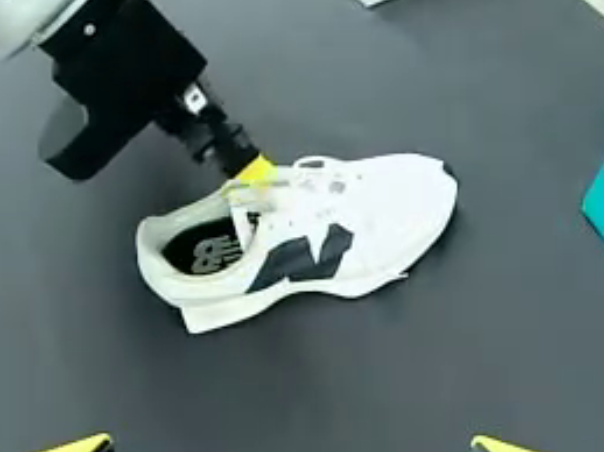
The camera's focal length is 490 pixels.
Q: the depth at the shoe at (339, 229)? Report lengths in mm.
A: Maybe 403 millimeters.
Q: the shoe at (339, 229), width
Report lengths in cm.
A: About 11.3 centimeters.
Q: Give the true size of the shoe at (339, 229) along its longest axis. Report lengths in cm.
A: It comes to about 28.1 centimeters.
